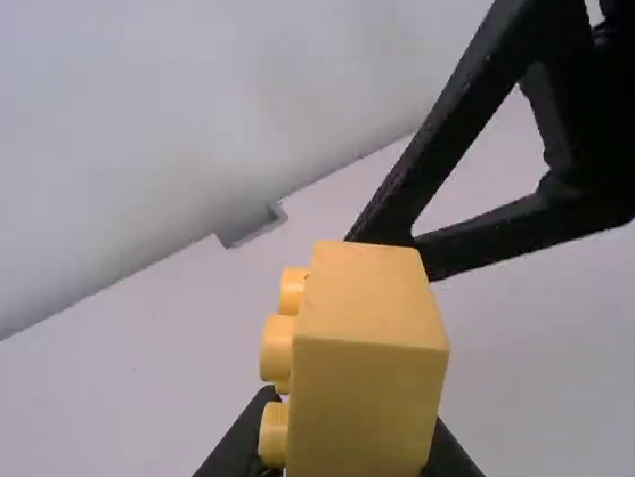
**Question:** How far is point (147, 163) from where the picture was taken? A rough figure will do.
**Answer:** 384 millimeters or so.

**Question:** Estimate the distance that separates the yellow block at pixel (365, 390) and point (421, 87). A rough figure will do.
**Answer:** That's roughly 485 millimeters.

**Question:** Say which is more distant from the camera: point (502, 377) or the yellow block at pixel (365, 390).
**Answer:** Looks like point (502, 377).

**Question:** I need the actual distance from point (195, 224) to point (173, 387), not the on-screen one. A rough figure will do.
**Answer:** Around 169 millimeters, point to point.

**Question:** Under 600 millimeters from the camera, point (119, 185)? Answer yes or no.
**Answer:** yes

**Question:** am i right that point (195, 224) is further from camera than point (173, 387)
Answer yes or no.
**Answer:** yes

